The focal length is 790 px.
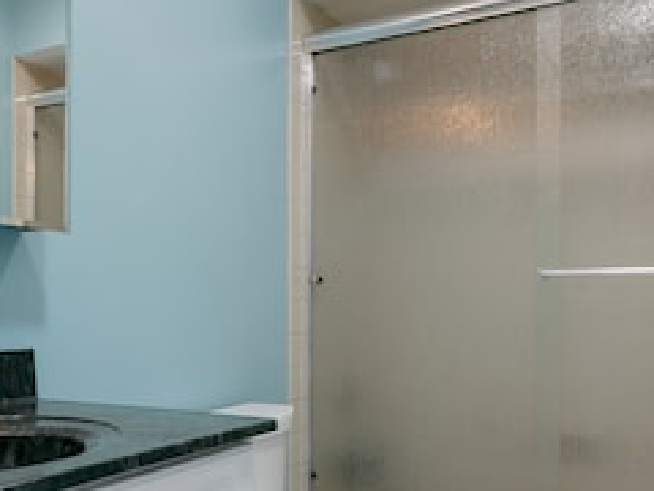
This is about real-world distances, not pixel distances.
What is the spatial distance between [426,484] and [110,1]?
1697 mm

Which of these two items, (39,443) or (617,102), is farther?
(617,102)

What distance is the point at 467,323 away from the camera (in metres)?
2.58

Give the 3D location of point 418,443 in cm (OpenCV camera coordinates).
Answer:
(27, 63, 257)

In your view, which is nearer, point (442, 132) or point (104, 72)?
point (104, 72)

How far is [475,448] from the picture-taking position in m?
2.52

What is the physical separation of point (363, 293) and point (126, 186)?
1.09m

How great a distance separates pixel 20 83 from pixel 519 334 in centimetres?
166

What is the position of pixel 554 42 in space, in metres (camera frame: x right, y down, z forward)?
(0.61, -0.56, 2.57)

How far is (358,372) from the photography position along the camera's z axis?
2.64m

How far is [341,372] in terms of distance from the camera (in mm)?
2650

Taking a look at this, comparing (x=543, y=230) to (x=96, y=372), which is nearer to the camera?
(x=96, y=372)

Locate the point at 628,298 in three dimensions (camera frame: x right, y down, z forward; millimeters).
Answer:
(808, 166, 2463)

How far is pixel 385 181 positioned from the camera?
272cm

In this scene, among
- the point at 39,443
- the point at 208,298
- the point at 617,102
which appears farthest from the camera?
the point at 617,102

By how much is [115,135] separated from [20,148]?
0.33 metres

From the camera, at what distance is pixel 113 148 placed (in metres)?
1.74

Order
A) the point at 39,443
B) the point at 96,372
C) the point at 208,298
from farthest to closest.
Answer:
the point at 208,298 > the point at 96,372 > the point at 39,443

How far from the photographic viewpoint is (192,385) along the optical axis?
6.51ft

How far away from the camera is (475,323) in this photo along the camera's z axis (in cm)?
257

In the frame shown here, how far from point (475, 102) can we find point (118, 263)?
1345 mm

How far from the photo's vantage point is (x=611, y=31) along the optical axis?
2528 mm

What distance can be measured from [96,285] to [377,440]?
127 centimetres
